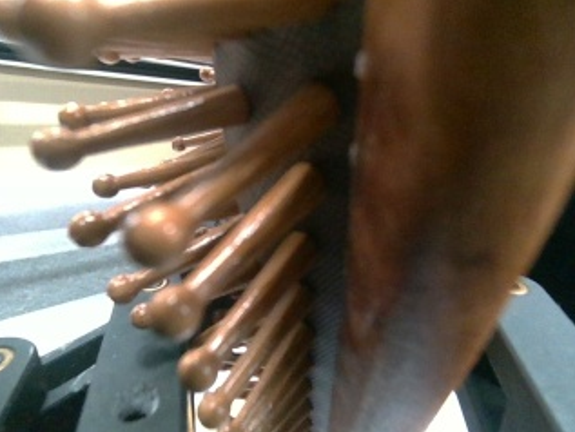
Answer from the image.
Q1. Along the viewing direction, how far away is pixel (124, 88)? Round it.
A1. Around 1.4 meters.

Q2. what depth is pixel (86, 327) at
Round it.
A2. 0.4 meters.

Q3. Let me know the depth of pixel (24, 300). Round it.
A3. The depth is 1.2 meters.

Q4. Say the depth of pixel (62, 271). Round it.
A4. Depth: 1.4 meters.

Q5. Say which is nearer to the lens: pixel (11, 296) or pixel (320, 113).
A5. It looks like pixel (320, 113) is nearer.

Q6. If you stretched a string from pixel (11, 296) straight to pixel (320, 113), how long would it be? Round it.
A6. It comes to 1.5 meters.

